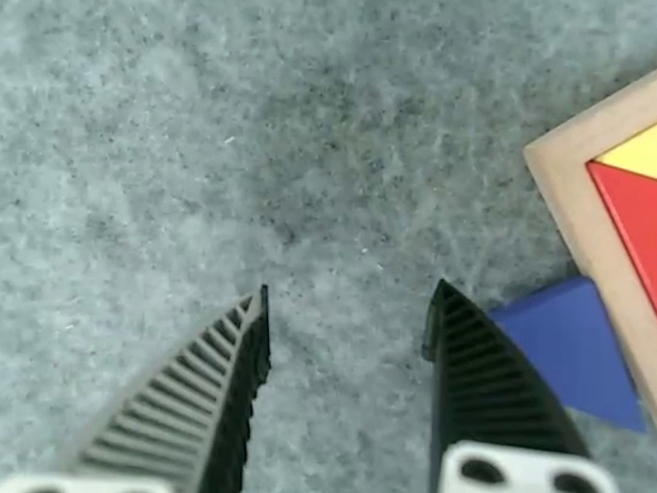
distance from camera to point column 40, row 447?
139 mm.
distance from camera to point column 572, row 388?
132 mm.
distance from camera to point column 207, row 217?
126 mm.
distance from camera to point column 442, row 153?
124 mm.
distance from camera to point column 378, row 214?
127 mm.
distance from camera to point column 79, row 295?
130 mm.
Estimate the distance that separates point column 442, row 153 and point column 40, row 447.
124 mm.
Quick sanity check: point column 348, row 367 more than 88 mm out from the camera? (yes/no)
Yes.
